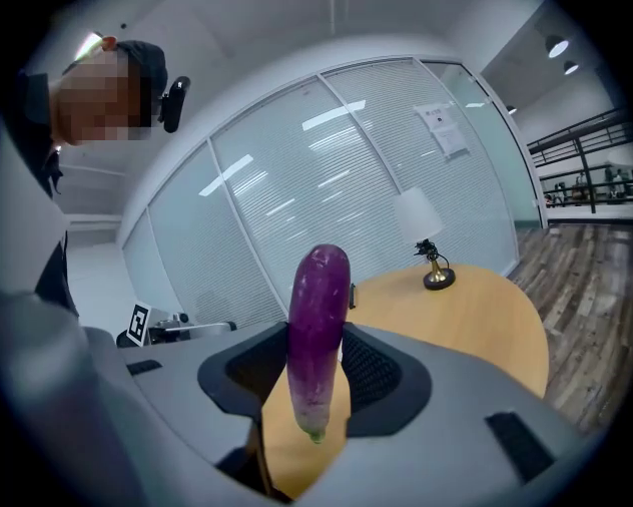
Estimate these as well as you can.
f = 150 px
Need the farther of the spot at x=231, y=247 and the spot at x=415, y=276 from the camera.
spot at x=231, y=247
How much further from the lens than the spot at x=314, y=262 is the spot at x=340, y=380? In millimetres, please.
238
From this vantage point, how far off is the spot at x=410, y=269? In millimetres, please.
759
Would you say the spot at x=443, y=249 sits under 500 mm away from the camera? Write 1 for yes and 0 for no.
0
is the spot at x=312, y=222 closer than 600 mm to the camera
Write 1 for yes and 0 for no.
0
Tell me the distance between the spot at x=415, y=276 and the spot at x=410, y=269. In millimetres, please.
106
